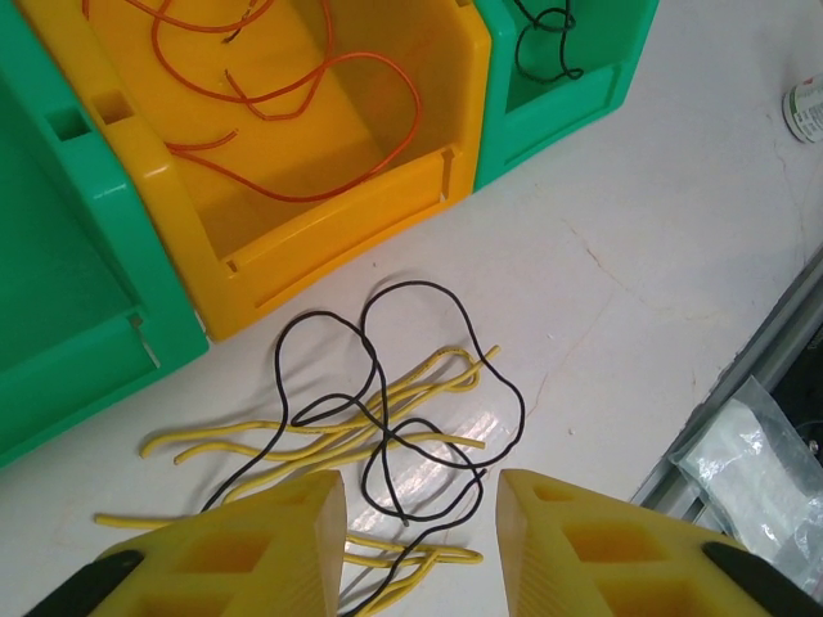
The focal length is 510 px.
Left of the end effector or right of it, where's the orange bin seen at column 244, row 247? Answer in JSON. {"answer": "left"}
Left of the end effector or right of it, where's the green plastic bin seen at column 121, row 343? Answer in JSON. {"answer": "left"}
In the gripper's own coordinates, how far up or down is the orange bin seen at column 244, row 247 from its approach axis (inches)? Answer in JSON. Positive means up. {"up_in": 0.9}
Seen from my wrist camera, is the green plastic bin seen at column 121, row 343 above or below my line, and how far (inches)? Answer in JSON. Count up as positive. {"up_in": 0.1}
